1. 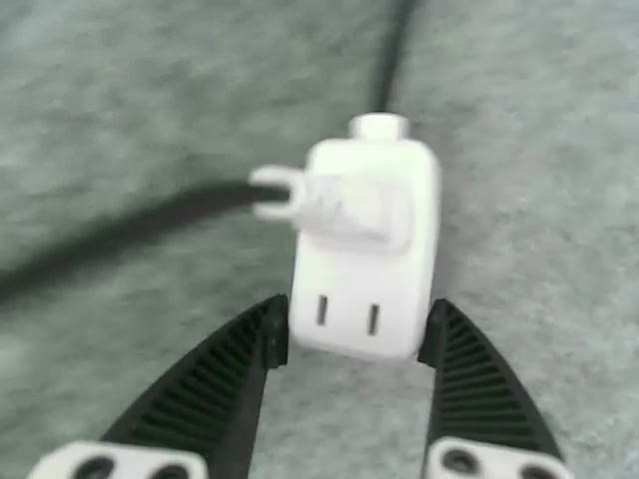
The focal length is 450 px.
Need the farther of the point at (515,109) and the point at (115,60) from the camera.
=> point at (515,109)
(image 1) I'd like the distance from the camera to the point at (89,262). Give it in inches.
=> 4.6
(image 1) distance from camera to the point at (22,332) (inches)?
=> 4.6
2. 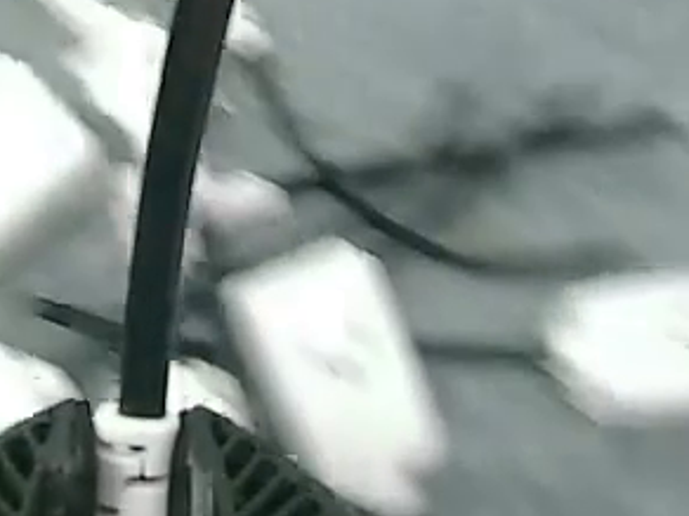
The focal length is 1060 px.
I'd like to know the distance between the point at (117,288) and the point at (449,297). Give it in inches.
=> 3.4
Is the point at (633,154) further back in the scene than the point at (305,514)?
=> Yes.
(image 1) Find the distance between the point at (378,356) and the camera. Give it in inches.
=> 4.3
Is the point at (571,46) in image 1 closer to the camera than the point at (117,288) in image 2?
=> Yes.
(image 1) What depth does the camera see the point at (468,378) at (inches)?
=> 3.7
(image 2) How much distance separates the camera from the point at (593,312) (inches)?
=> 10.6
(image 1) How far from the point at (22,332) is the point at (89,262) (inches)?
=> 1.0
